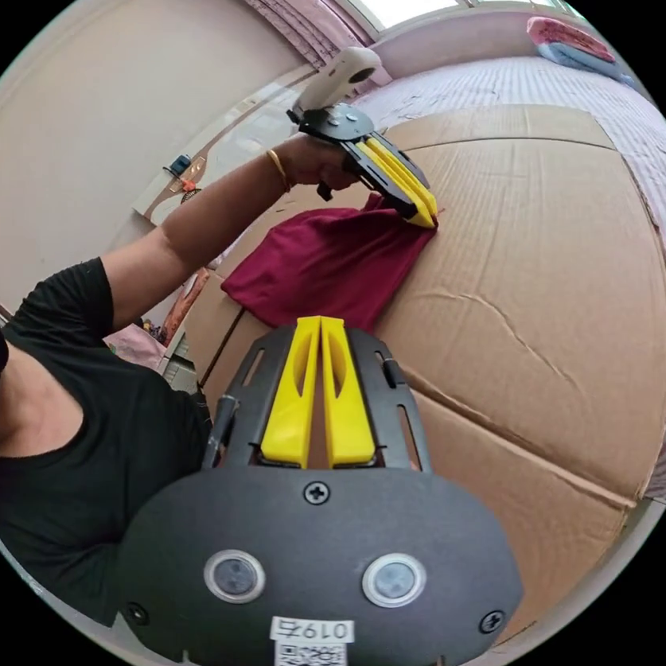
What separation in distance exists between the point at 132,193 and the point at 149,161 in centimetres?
37.2

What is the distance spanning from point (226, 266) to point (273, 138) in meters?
1.85

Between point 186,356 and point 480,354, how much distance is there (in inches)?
79.15

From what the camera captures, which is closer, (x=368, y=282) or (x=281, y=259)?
(x=368, y=282)

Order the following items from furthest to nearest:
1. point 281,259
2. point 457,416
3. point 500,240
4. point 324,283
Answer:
point 281,259
point 324,283
point 500,240
point 457,416

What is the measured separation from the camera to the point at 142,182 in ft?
4.38

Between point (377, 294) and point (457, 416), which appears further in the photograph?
point (377, 294)

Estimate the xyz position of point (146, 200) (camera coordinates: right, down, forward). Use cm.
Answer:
(-173.3, -122.7, 138.5)

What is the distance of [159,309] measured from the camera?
1.86 meters

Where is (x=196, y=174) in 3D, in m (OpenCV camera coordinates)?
(-1.283, -1.501, 1.525)

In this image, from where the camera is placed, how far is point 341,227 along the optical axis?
1.801 feet

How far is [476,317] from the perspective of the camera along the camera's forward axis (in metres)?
0.28

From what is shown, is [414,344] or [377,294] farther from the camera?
[377,294]

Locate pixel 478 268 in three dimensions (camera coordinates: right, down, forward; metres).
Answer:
(0.232, -0.098, 0.303)

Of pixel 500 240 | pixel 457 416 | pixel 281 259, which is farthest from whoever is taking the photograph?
pixel 281 259

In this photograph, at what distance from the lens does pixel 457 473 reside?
207 mm

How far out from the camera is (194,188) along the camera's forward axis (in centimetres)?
151.7

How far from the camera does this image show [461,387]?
0.827 feet

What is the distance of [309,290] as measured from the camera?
0.50 m

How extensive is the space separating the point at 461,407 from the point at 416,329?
0.437 ft

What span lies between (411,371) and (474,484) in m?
0.17

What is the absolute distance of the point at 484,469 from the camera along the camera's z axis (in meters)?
0.19

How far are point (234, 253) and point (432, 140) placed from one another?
111.5cm
